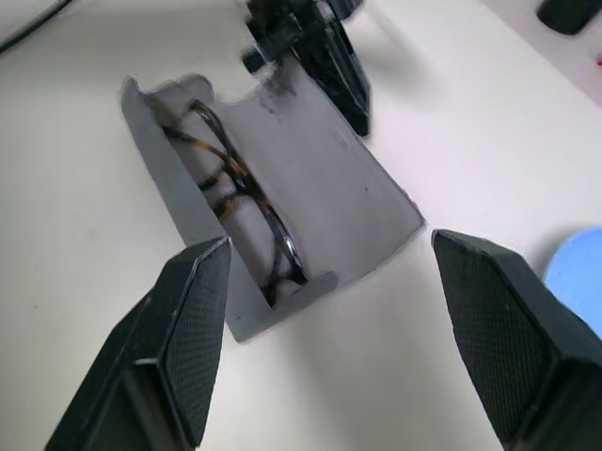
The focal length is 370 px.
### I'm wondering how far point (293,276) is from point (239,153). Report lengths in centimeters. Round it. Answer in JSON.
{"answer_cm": 9}

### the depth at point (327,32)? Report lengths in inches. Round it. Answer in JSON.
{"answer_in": 8}

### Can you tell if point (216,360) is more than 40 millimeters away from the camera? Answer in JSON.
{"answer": true}

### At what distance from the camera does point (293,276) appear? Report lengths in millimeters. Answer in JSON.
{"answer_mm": 203}

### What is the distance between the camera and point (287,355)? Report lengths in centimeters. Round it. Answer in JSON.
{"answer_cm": 18}

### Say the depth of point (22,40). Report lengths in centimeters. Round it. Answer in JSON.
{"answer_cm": 25}

